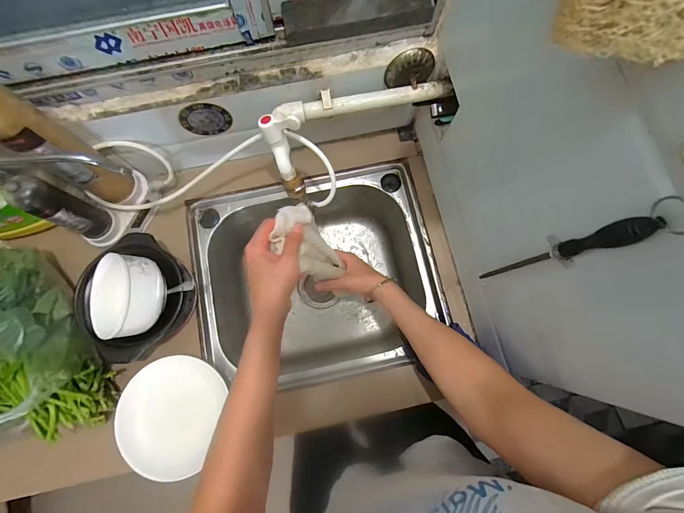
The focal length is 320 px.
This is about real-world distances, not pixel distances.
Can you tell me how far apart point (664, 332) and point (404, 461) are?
33.5 centimetres

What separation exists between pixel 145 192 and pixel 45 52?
8.51 inches

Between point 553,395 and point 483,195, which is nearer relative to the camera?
point 553,395

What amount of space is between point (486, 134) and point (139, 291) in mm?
512

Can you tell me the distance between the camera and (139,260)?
0.473 m

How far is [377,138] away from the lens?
64.9cm

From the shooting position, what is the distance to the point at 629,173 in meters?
0.231

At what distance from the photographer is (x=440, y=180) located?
21.99 inches

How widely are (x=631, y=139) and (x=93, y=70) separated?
1.991 feet

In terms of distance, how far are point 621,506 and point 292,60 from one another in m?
0.563

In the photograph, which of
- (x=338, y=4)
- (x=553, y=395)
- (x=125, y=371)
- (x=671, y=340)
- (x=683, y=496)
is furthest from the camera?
(x=125, y=371)

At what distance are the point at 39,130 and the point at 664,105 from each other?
1.937 feet

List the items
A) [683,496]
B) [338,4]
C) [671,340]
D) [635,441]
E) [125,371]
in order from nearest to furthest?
[683,496]
[671,340]
[635,441]
[338,4]
[125,371]

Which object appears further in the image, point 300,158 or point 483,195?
point 300,158

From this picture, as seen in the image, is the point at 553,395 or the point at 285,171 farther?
the point at 285,171

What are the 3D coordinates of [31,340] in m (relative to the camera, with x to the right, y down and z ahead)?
(-0.426, 0.115, 0.440)

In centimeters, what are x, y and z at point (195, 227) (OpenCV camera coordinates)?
(-28.0, -5.5, 61.3)

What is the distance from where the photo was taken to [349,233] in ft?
2.586

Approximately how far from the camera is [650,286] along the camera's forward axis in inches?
9.49

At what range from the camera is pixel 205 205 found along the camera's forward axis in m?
0.618

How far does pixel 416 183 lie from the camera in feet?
2.011

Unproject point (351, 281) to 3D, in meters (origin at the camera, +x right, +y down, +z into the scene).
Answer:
(0.016, 0.042, 0.528)

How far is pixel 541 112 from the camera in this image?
0.308 m
